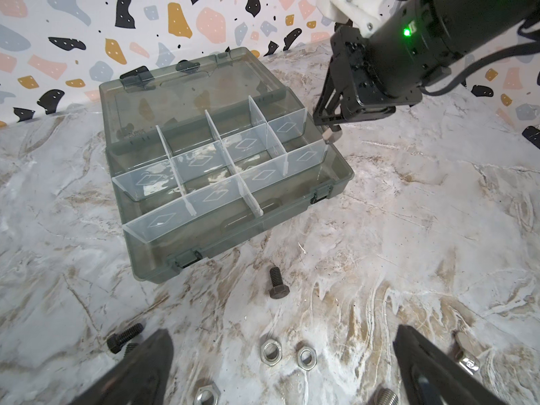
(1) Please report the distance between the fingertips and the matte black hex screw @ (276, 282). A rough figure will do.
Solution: 8 in
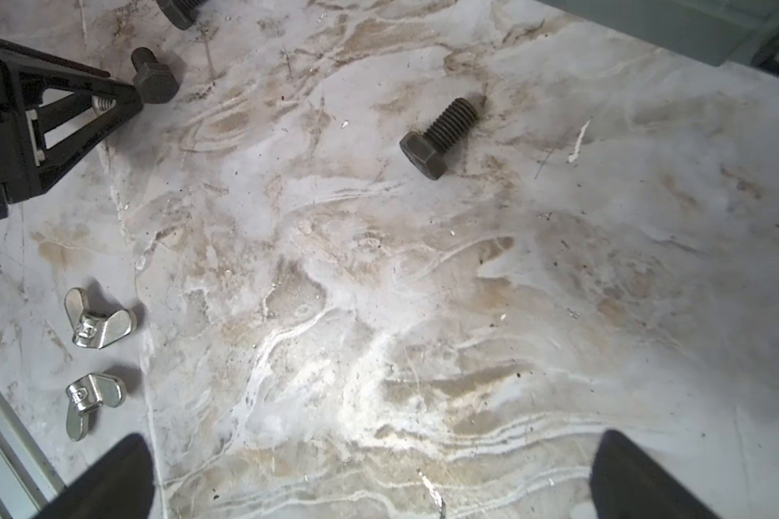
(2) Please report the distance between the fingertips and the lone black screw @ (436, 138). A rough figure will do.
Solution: 5 in
